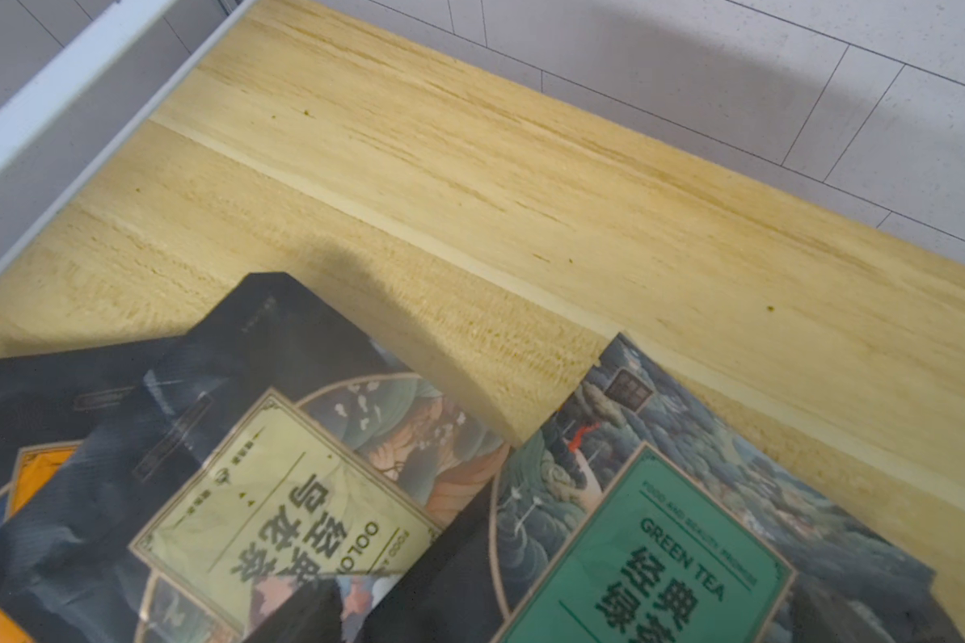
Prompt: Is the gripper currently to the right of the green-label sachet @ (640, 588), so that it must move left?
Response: no

